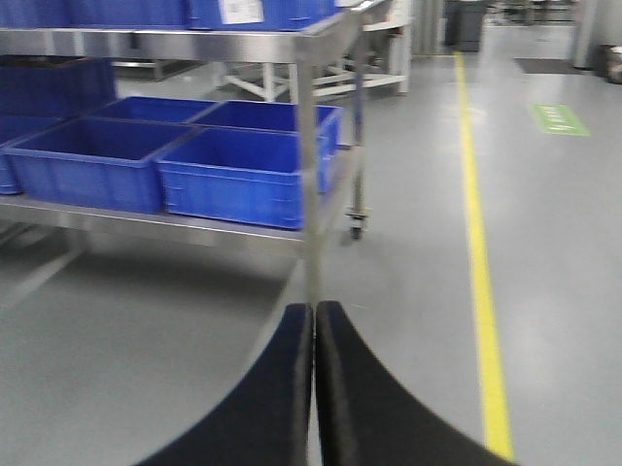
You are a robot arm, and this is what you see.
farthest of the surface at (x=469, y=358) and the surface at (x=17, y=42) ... The surface at (x=469, y=358)
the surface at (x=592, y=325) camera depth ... 150 centimeters
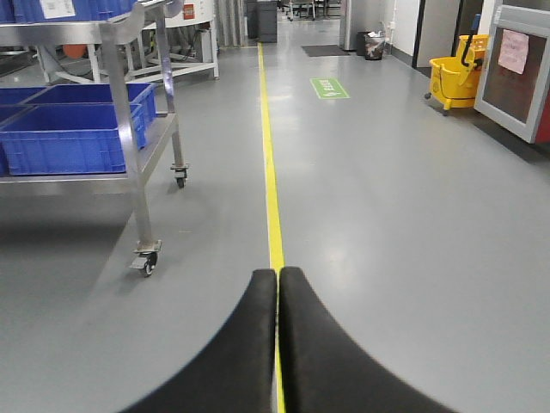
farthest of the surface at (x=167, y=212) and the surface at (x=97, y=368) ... The surface at (x=167, y=212)
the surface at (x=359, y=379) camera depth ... 7 centimeters
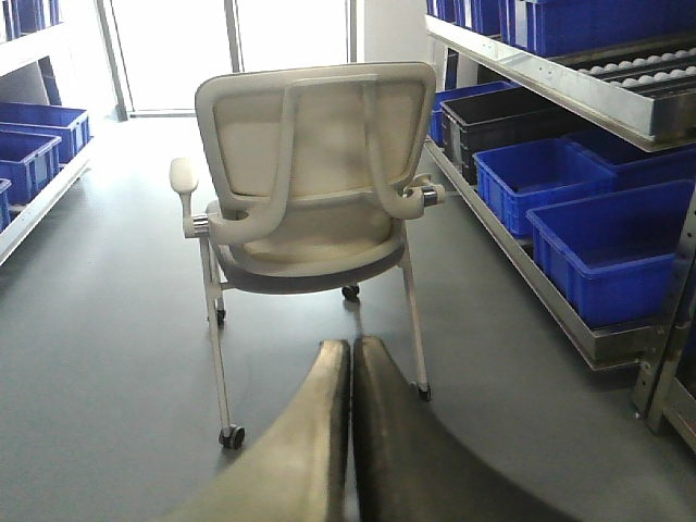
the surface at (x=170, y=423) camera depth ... 140 centimeters
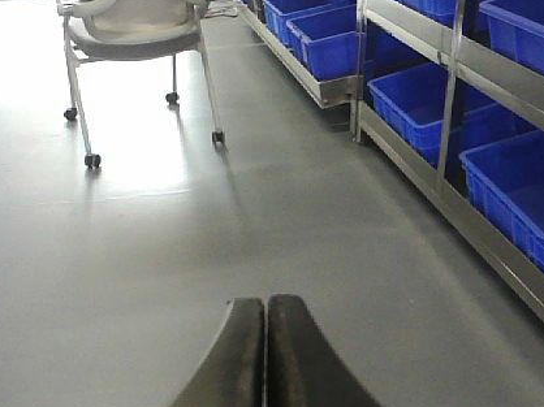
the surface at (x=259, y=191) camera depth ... 219 centimeters
